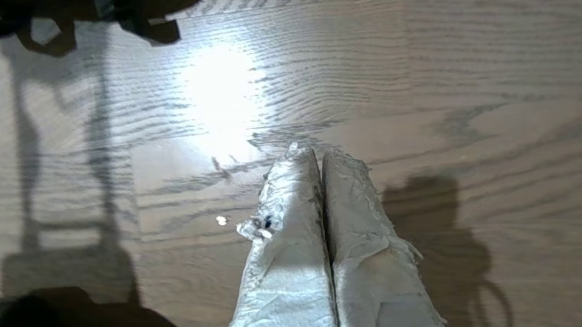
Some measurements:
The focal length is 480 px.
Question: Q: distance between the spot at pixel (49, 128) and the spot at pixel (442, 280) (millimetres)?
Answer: About 481 mm.

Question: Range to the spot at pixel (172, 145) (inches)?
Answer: About 21.3 in.

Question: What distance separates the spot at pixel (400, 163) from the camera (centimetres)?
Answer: About 53.2 cm.

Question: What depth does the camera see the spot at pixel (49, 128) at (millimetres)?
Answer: About 543 mm.

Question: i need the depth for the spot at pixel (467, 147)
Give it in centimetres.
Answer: About 52.8 cm.

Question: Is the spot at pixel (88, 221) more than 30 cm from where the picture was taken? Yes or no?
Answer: Yes.

